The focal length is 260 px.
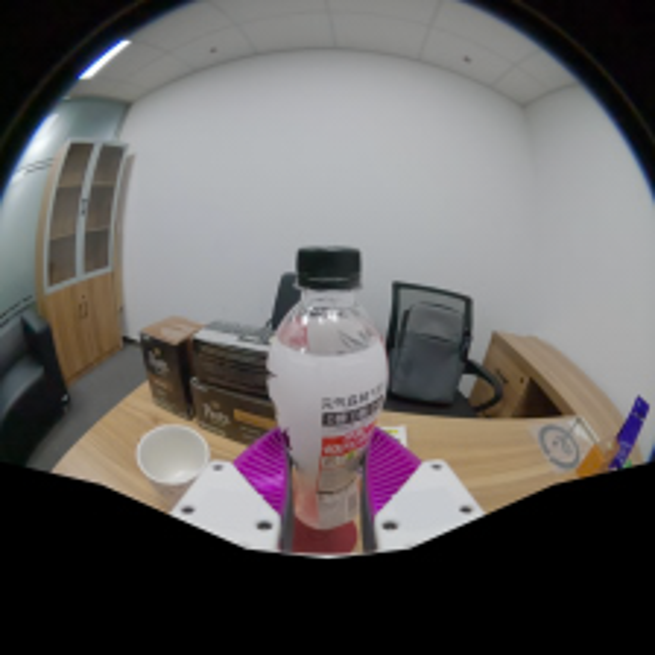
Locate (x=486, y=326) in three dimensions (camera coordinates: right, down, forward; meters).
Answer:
(1.062, -0.005, 1.476)

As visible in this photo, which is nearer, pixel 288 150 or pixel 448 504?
pixel 448 504

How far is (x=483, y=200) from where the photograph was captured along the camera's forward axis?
122.5 centimetres

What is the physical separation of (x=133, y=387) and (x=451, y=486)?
1.94 m

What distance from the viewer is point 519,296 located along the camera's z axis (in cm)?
137.7

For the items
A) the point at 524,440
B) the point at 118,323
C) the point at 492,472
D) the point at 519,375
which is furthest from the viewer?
the point at 118,323

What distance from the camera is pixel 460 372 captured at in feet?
3.30

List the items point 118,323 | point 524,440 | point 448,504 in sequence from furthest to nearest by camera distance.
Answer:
point 118,323, point 524,440, point 448,504

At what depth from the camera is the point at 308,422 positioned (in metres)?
0.10

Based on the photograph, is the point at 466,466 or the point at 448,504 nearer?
the point at 448,504

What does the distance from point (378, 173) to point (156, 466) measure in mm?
1577

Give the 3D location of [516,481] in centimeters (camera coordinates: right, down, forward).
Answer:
(32.8, 26.9, 28.2)

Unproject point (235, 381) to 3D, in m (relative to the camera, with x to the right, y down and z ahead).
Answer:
(-0.121, 0.072, 0.314)

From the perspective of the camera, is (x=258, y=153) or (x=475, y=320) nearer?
(x=258, y=153)

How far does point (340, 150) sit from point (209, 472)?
1608mm

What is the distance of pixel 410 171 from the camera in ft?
4.08

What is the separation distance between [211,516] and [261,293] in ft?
5.27

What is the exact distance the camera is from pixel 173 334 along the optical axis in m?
0.34

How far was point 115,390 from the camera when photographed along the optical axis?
4.130ft

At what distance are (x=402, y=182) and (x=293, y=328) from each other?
1.51 metres

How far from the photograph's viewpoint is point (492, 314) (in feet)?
4.75

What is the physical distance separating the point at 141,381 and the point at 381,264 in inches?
71.68

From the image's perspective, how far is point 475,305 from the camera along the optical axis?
4.748 ft
